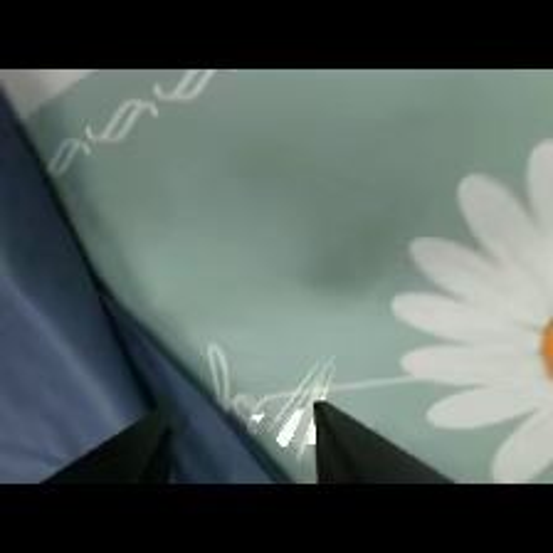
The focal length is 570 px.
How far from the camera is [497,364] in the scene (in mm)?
181

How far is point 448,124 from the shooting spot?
0.154 m

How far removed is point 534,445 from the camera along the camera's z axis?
19.0 cm

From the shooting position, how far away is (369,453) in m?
0.149

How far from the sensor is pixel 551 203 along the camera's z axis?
0.506 ft

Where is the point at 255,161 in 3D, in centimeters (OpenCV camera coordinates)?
(0.5, -4.9, 19.0)

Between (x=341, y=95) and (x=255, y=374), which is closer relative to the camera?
(x=341, y=95)

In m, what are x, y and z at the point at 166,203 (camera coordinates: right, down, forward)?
(-0.028, -0.039, 0.213)

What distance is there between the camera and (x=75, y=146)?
22.0cm

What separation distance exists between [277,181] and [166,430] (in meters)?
0.089

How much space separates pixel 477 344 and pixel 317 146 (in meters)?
0.081

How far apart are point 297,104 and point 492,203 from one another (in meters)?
0.063

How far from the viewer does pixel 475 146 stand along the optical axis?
0.154m

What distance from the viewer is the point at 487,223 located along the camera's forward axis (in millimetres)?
161

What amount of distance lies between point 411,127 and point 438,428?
0.107 m

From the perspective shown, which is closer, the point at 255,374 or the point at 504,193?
the point at 504,193

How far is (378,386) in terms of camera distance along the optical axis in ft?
0.681

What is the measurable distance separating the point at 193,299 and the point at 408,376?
89mm

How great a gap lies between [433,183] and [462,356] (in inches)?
2.34

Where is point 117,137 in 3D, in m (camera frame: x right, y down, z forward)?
(-0.045, -0.063, 0.208)
